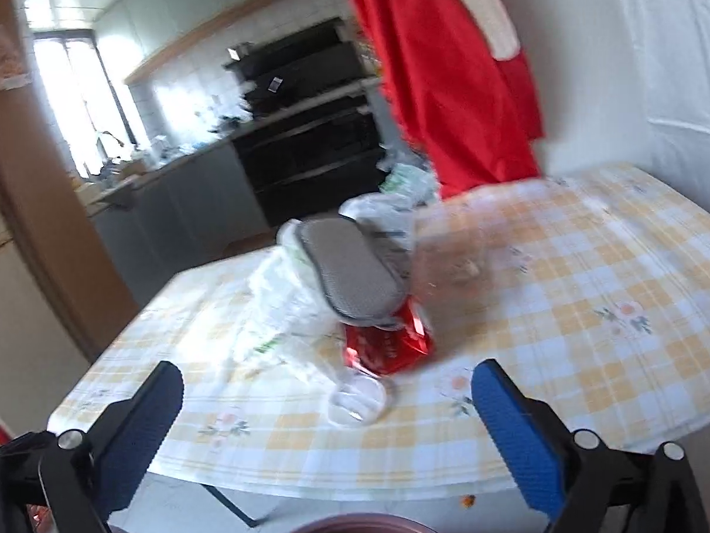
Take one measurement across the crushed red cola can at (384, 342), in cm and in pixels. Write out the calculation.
Real size ~ 9.5 cm
Opposite edges: (344, 359), (428, 324)
Size in pixels = sqrt((428 - 344)**2 + (359 - 324)**2) = 91 px
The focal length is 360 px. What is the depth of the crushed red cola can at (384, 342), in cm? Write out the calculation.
Depth = focal length * real size / size in pixels = 360 * 9.5 / 91 = 37.6 cm
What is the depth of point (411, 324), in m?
0.37
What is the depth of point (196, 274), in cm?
92.9
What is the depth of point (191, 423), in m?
0.41
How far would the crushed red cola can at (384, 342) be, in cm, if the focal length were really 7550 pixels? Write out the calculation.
Depth = focal length * real size / size in pixels = 7550 * 9.5 / 91 = 788.2 cm
